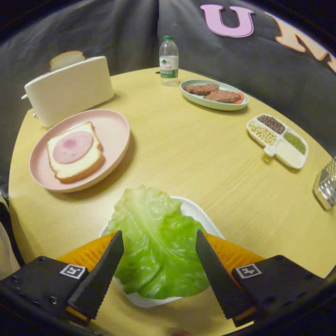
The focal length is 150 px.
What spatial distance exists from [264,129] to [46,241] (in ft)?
1.604

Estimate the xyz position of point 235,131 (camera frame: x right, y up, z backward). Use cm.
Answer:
(14.7, 9.2, -30.5)

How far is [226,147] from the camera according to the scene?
0.914ft

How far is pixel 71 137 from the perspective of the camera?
0.244m

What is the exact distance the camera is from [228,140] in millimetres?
290

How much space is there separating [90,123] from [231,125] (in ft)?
1.004

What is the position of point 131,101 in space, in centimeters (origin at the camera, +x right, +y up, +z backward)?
(-10.4, 22.0, -39.2)

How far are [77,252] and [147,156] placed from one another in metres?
0.210

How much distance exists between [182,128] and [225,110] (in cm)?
14.8

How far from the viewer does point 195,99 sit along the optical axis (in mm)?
340

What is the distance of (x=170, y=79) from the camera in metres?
0.423

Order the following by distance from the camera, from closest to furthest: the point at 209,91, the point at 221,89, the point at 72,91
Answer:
the point at 72,91
the point at 209,91
the point at 221,89

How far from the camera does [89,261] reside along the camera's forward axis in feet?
0.248

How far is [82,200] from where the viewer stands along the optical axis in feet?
0.671

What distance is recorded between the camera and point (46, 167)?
0.702 feet

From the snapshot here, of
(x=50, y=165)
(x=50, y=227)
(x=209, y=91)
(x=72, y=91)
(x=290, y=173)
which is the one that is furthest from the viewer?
(x=209, y=91)

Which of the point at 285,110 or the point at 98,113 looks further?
the point at 285,110

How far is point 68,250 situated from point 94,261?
0.133 meters

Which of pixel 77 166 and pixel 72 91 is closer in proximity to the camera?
pixel 77 166

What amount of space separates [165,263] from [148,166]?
0.176 meters

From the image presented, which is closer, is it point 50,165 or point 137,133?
point 50,165

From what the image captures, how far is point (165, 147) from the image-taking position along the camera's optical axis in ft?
0.918

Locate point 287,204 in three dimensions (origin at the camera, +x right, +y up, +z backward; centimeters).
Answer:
(20.8, -7.0, -19.9)
